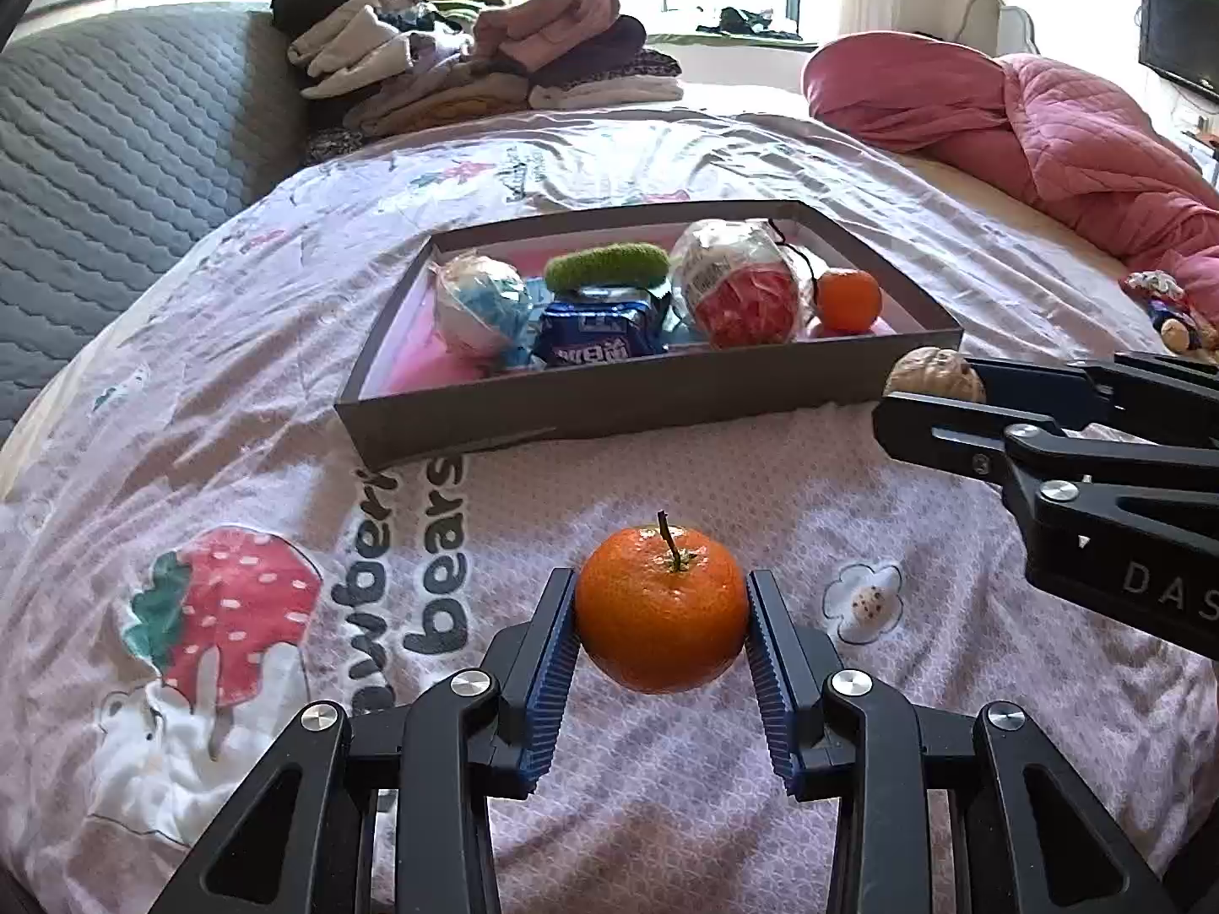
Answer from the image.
From the camera's view, which side of the orange tangerine at (661,608) should I push, left or right, to slide it toward the walnut at (934,375)?
Answer: left
To drag the orange tangerine at (661,608) away from the walnut at (934,375), should I pull it rightward in the picture?
Answer: no
Picture a shutter sliding up over the image from the bottom. Which gets covered first: the walnut at (934,375) or the orange tangerine at (661,608)?
Answer: the orange tangerine
